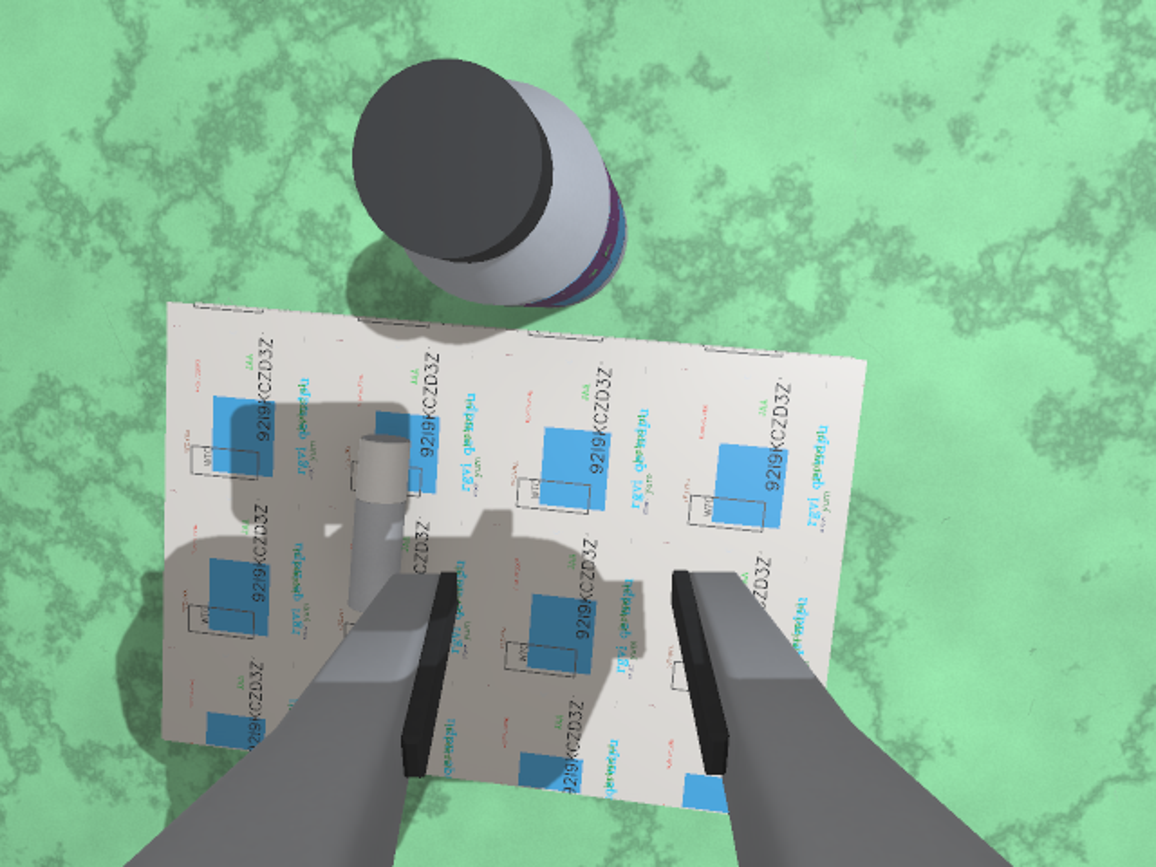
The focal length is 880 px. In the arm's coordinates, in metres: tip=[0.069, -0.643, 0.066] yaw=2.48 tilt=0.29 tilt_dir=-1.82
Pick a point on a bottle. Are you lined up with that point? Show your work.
Bottle: pixel (488, 186)
Spot straight below the gripper: (629, 421)
Error right in the picture ≈ -0.017 m
Error up in the picture ≈ 0.051 m
Picture right, in the arm's axes = (cos(yaw), sin(yaw)) = (cos(2.48), sin(2.48)) = (-0.789, 0.614)
Picture up, in the arm's axes = (-sin(yaw), cos(yaw)) = (-0.614, -0.789)
Move = error right · picture right + error up · picture up = -0.017 · (-0.789, 0.614) + 0.051 · (-0.614, -0.789) = (-0.018, -0.051) m
Target = tip + move = (0.069, -0.643) + (-0.018, -0.051) = (0.051, -0.694) m
Distance to move = √((-0.018)² + (-0.051)²) = 0.054 m
Lined up (within 0.02 m)? 0.054 ≥ 0.02, so no
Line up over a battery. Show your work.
Battery: pixel (378, 515)
Spot straight below the gripper: (629, 421)
Error right in the picture ≈ -0.070 m
Error up in the picture ≈ -0.025 m
Picture right, in the arm's axes = (cos(yaw), sin(yaw)) = (cos(2.48), sin(2.48)) = (-0.789, 0.614)
Picture up, in the arm's axes = (-sin(yaw), cos(yaw)) = (-0.614, -0.789)
Move = error right · picture right + error up · picture up = -0.070 · (-0.789, 0.614) + (-0.025) · (-0.614, -0.789) = (0.071, -0.023) m
Target = tip + move = (0.069, -0.643) + (0.071, -0.023) = (0.140, -0.666) m
Distance to move = √(0.071² + (-0.023)²) = 0.075 m
Lined up already (within 0.02 m)? 0.075 ≥ 0.02, so no
